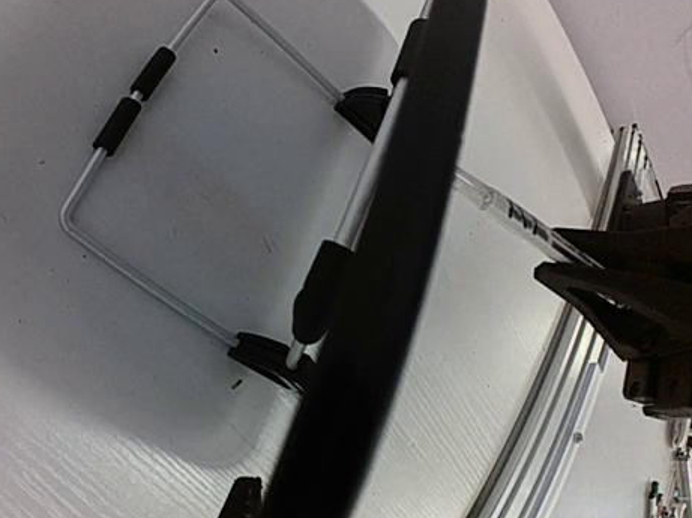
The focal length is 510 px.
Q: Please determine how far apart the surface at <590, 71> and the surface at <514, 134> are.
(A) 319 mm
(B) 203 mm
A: (A) 319 mm
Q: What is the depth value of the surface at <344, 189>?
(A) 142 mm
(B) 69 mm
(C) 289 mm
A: (C) 289 mm
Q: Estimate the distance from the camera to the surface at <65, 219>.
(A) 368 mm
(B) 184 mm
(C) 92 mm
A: (B) 184 mm
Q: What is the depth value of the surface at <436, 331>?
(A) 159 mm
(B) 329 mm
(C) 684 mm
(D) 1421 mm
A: (B) 329 mm
